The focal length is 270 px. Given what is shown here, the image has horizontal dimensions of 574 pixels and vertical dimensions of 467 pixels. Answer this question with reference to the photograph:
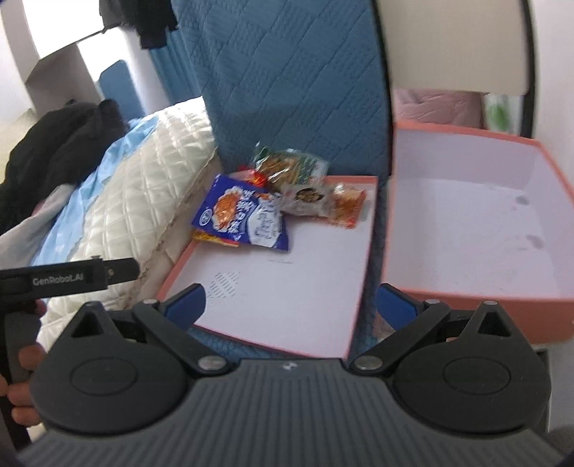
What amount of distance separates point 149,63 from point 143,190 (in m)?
2.50

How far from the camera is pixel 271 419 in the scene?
0.131 ft

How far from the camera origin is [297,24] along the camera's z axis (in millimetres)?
352

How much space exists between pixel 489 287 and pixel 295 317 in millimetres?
288

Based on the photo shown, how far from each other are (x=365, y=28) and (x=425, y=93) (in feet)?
1.98

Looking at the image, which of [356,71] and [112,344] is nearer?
[112,344]

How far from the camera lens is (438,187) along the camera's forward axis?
0.45 m

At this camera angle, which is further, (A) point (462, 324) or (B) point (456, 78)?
(B) point (456, 78)

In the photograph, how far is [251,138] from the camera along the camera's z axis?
53.0 cm

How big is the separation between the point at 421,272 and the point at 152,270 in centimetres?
41.8

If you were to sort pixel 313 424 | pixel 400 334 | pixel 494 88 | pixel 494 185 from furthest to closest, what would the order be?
pixel 494 185 > pixel 494 88 > pixel 400 334 > pixel 313 424

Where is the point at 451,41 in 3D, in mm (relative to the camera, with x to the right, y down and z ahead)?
(281, -327, 321)

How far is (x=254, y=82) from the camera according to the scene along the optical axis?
442 millimetres

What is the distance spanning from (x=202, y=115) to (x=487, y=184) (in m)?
0.70

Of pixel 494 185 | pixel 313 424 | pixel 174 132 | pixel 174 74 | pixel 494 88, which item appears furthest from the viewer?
pixel 174 74

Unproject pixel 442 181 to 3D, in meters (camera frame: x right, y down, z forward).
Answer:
(0.294, -0.088, 0.457)

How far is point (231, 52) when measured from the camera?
40.8cm

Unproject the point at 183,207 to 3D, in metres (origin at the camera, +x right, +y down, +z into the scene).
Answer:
(-0.200, -0.035, 0.454)

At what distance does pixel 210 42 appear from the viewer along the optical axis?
15.49 inches

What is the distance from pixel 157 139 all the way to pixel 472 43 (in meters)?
0.74

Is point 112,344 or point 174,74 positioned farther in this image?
point 174,74

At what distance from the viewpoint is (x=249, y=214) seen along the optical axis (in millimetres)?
456

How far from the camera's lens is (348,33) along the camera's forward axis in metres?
0.34
